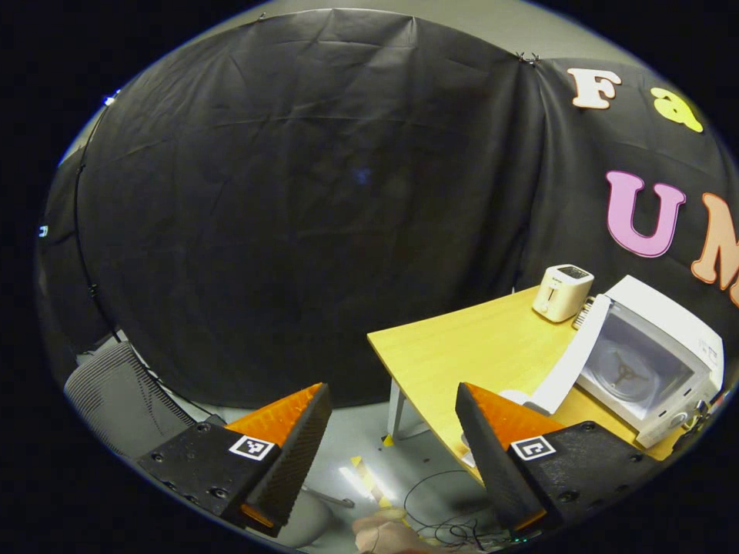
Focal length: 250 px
Operator: Please tell me the depth of the wall cloth seen at (304, 192) as seen from the camera. [mm] Digits only.
Robot: 585
Operator: Please tell me the depth of the toaster seen at (562, 291) as seen from the camera. [mm] Digits only.
Robot: 549
Operator: Please tell me the depth of pixel (307, 293) as seen from the camera. [mm] Digits only.
Robot: 718
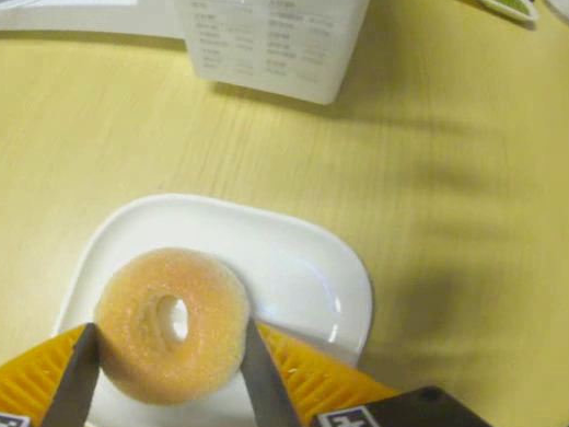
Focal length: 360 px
Operator: Please tell me the depth of the doughnut seen at (171, 322) as seen from the camera. [mm] Digits only.
Robot: 126
Operator: Please tell me the depth of the plate seen at (308, 278) as seen from the camera. [mm] Digits only.
Robot: 164
Operator: Please tell me the depth of pixel (360, 123) as seen from the camera. [mm] Digits only.
Robot: 197
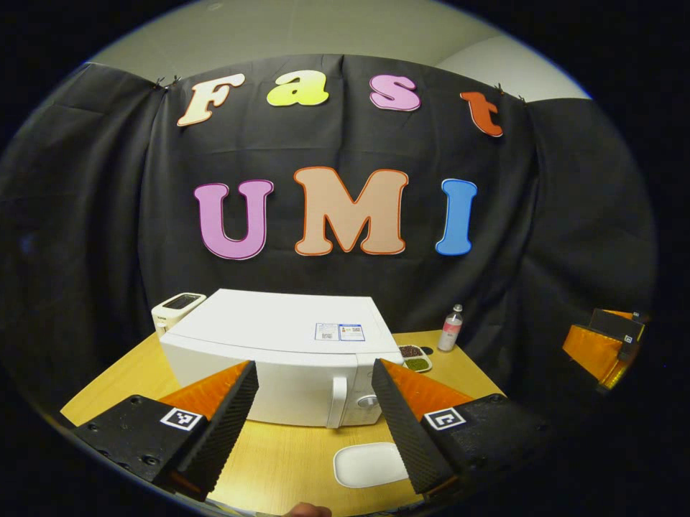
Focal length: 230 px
Operator: Please tell me the depth of pixel (466, 159) as seen from the camera. [mm] Digits only.
Robot: 604
Operator: Please tell me the depth of pixel (406, 325) as seen from the camera. [mm] Digits only.
Robot: 724
Operator: Please tell me the depth of the microwave oven seen at (279, 352) as seen from the camera. [mm] Digits only.
Robot: 284
